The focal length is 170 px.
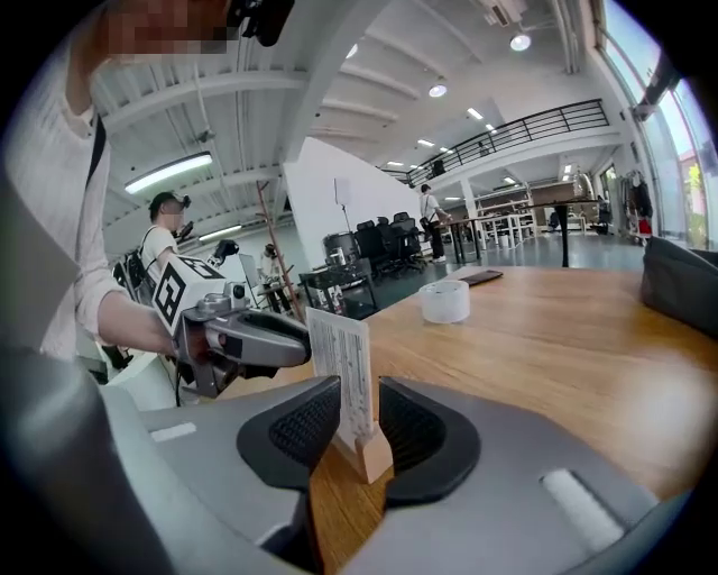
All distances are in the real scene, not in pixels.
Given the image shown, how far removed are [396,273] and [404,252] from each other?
42.6 cm

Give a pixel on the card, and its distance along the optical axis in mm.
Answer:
(342, 365), 114 mm

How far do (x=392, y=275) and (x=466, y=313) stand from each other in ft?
9.21

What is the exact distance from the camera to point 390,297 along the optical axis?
199.9 centimetres

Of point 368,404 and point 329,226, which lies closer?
point 368,404

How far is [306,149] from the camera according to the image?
2480 mm

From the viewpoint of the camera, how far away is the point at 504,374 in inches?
6.41

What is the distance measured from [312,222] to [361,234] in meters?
0.92

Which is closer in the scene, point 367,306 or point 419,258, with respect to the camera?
point 367,306

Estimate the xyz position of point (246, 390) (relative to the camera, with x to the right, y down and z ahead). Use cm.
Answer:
(-21.6, 18.9, 26.1)

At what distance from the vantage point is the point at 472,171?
4.03 m

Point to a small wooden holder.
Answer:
[368, 458]

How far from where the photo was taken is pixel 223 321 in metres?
0.14

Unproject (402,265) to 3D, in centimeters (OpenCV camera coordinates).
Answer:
(81.6, -49.1, 316.9)

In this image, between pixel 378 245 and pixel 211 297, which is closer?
pixel 211 297

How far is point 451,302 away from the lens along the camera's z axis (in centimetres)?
31.3

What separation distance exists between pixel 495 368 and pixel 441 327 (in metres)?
0.14

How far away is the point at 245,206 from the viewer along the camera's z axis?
135.78 inches

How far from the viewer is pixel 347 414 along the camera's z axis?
11.9 cm
